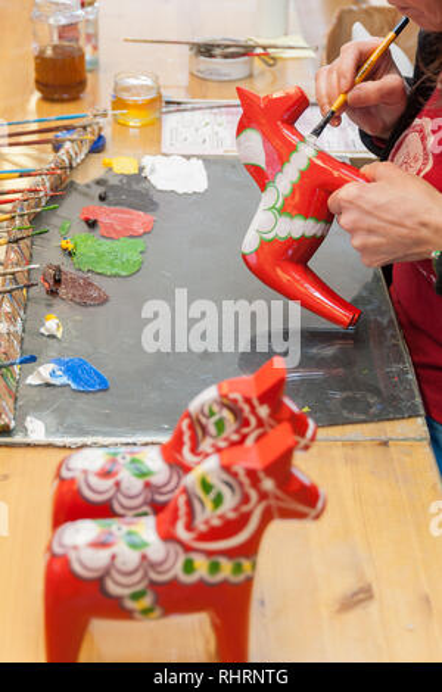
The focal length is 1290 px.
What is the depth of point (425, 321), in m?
1.234
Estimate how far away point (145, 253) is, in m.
1.273
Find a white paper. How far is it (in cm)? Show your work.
Pixel: (224, 133)
Opposite edges: (162, 131), (360, 137)
Size in pixels = √((360 − 162)² + (137 − 131)²) = 198 px
True size ≈ 22.9 cm
Distance from the camera = focal length × true size ÷ size in pixels = 1290 × 22.9 ÷ 198 = 149.2 cm
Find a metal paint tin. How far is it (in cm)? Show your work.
Pixel: (220, 61)
Opposite edges: (190, 59), (252, 62)
Size in pixels = √((252 − 190)² + (62 − 59)²) = 62 px
True size ≈ 7.8 cm
Distance from the camera = focal length × true size ÷ size in pixels = 1290 × 7.8 ÷ 62 = 162.3 cm
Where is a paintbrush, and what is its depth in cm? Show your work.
Pixel: (220, 43)
Opposite edges: (124, 40), (311, 49)
Size in pixels = √((311 − 124)² + (49 − 40)²) = 187 px
True size ≈ 23.8 cm
Distance from the camera = focal length × true size ÷ size in pixels = 1290 × 23.8 ÷ 187 = 164.2 cm
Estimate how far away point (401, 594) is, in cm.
102.3
